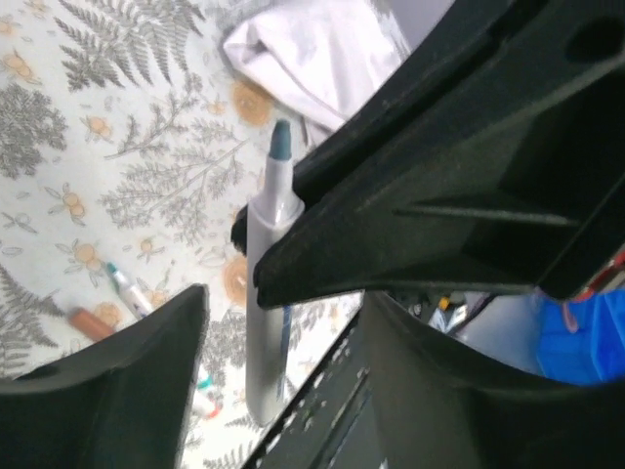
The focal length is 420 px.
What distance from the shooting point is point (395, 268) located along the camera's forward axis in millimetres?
110

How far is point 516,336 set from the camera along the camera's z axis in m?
0.710

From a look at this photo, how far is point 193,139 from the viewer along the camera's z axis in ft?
1.139

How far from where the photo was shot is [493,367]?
0.260 feet

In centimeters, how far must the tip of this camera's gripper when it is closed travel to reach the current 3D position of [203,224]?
20.6

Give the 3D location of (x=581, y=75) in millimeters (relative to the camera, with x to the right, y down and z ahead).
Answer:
(48, -28, 77)

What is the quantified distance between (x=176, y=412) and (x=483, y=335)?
2.002 feet

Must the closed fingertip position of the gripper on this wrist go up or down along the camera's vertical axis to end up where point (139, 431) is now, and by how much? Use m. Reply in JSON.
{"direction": "down", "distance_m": 0.017}

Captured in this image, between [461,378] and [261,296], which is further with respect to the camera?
[261,296]

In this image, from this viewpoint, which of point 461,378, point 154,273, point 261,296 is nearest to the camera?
point 461,378

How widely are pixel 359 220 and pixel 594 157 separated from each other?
0.183 feet

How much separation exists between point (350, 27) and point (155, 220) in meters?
0.332

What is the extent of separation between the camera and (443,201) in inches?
3.86

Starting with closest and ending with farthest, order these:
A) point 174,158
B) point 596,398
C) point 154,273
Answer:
point 596,398 < point 154,273 < point 174,158

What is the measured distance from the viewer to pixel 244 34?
0.398 metres

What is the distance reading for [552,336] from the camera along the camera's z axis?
0.748m

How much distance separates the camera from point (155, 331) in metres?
0.095

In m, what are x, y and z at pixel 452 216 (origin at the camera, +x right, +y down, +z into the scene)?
(0.032, -0.004, 0.098)

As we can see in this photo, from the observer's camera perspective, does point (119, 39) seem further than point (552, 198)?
Yes

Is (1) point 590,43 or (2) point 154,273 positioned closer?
(1) point 590,43

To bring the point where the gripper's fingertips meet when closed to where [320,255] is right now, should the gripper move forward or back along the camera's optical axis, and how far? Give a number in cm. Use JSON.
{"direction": "back", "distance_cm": 5.5}

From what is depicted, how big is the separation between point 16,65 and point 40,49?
0.022 metres

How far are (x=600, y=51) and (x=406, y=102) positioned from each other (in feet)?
0.114

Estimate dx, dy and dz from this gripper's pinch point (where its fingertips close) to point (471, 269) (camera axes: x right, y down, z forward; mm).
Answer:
(54, -11, -32)

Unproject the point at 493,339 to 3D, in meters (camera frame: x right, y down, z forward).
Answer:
(0.274, 0.159, 0.649)

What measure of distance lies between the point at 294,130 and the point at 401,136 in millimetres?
358

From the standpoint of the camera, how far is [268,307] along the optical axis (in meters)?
0.100
